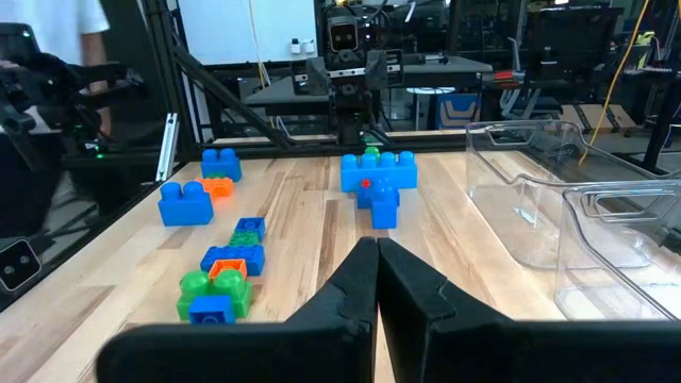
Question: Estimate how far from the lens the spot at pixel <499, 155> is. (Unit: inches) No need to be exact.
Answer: About 28in.

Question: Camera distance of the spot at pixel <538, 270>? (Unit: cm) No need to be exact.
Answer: About 38cm from the camera.

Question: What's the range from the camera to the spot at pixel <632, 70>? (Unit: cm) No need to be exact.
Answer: Maybe 232cm.

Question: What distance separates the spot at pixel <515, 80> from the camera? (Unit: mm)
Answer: The depth is 2257mm.

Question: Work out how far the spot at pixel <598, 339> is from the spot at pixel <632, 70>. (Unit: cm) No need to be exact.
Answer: Roughly 309cm in a straight line.

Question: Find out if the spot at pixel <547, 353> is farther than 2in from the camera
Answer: No.

